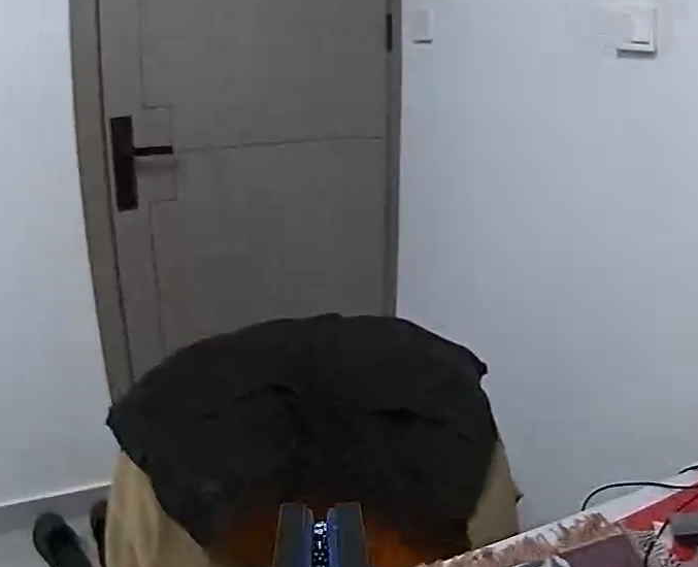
Prompt: dist the surface at (454, 17) to the surface at (111, 80)?
[a] 0.85 m [b] 0.56 m
Response: a

Prompt: What distance separates the surface at (119, 229) from the camera?
[a] 0.32 m [b] 1.53 m [c] 3.36 m [d] 0.70 m
Response: b

Prompt: Less than 3 m between the lens and the surface at (435, 249)?
[a] Yes [b] No
Response: a

Prompt: How far away does the surface at (454, 17) sit from the point where this was shot?
[a] 2.14 m [b] 1.49 m
Response: b

Prompt: The surface at (677, 362) is how far from the camera?
[a] 0.64 m [b] 1.05 m
Response: b

Prompt: In terms of depth, which comes first from the camera: the surface at (71, 435) or the surface at (111, 80)?
[a] the surface at (111, 80) [b] the surface at (71, 435)
Response: a

Prompt: What is the true 3D distance from the surface at (677, 362) to the surface at (127, 112)?
[a] 1.33 m [b] 0.67 m [c] 2.64 m
Response: a

